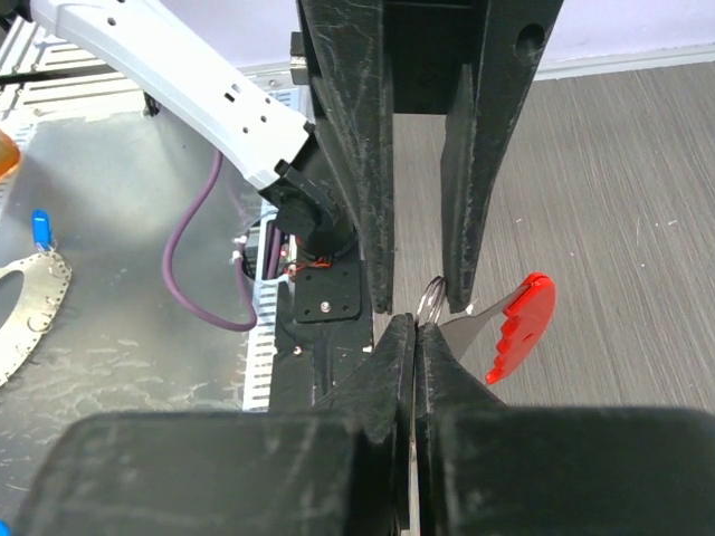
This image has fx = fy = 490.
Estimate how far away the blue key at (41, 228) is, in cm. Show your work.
Physical span ≈ 5.1 cm
Edge pixels: (38, 209), (45, 251)
Apparent span = √((45 − 38)² + (251 − 209)²) = 43 px
Depth = focal length × physical span ÷ apparent span = 490 × 5.1 ÷ 43 = 58.1 cm
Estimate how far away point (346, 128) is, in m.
0.128
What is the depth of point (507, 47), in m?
0.124
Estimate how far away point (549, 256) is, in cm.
51.6
